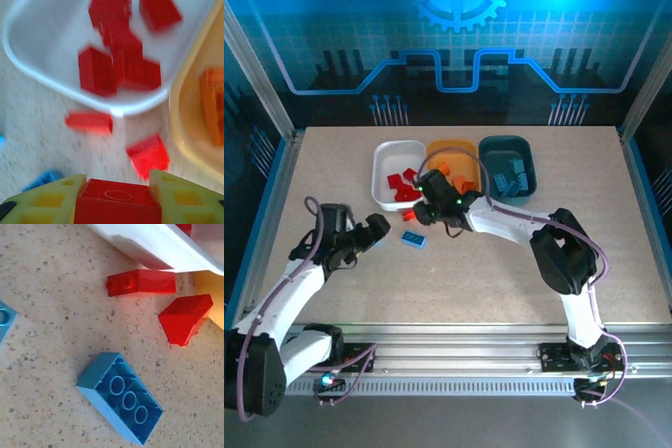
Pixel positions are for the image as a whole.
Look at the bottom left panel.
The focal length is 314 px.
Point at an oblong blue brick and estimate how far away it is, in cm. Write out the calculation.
Pixel: (120, 397)
Edges: (90, 361), (151, 432)
Size in pixels = √((151 - 90)² + (432 - 361)²) = 94 px
Physical size ≈ 6.7 cm
Distance from the camera = focal length · physical size / size in pixels = 314 · 6.7 / 94 = 22.4 cm
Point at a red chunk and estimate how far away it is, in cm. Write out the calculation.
Pixel: (185, 318)
Edges: (166, 336), (208, 293)
Size in pixels = √((208 - 166)² + (336 - 293)²) = 60 px
Physical size ≈ 4.7 cm
Distance from the camera = focal length · physical size / size in pixels = 314 · 4.7 / 60 = 24.6 cm
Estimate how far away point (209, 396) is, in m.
0.30
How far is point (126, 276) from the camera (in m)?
0.21
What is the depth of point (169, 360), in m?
0.27
